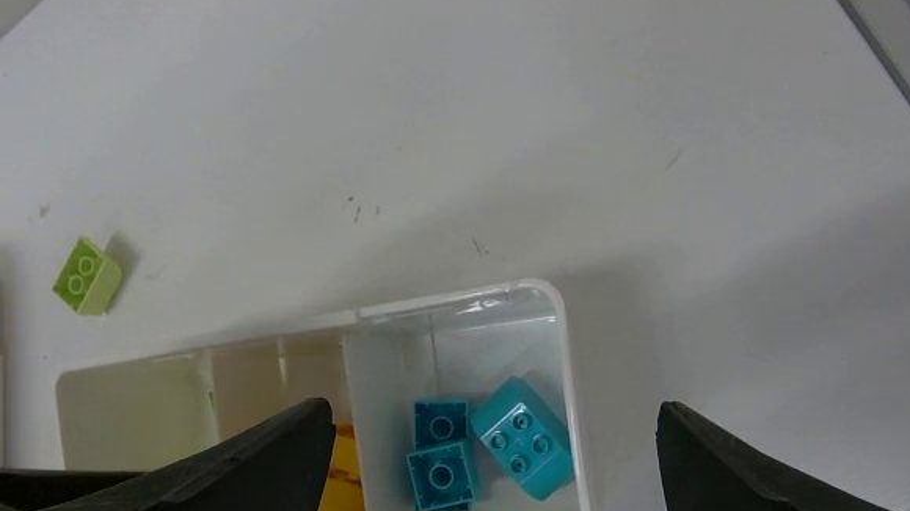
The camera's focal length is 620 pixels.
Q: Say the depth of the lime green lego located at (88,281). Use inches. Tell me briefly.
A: The camera is separated from the lime green lego located at (88,281) by 17.1 in.
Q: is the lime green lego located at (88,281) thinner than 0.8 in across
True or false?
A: false
